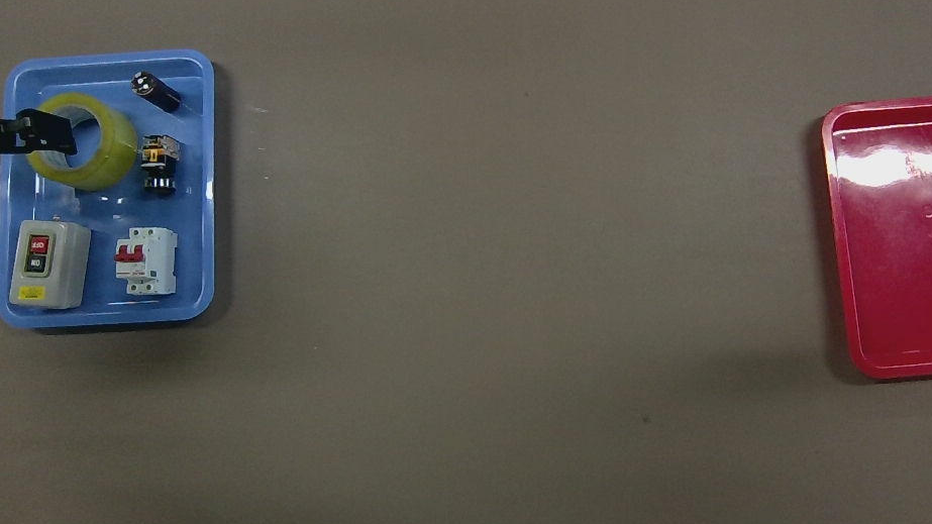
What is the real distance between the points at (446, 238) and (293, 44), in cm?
31.8
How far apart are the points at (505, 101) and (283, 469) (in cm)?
52.7
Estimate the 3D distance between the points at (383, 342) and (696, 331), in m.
0.383
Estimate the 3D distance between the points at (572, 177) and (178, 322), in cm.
51.0
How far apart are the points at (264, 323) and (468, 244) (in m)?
0.267
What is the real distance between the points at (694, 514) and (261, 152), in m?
0.690
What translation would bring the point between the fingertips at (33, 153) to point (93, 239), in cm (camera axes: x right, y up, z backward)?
3.4, -9.8, -5.6
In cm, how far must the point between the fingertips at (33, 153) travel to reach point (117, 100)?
12.4
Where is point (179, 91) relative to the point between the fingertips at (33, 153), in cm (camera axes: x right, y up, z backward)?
13.1, 8.8, -7.5
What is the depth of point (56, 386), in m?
0.838
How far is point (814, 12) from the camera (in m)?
0.886
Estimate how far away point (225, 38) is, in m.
0.882
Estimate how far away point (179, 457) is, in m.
0.817
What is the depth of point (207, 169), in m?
0.843
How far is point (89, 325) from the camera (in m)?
0.834
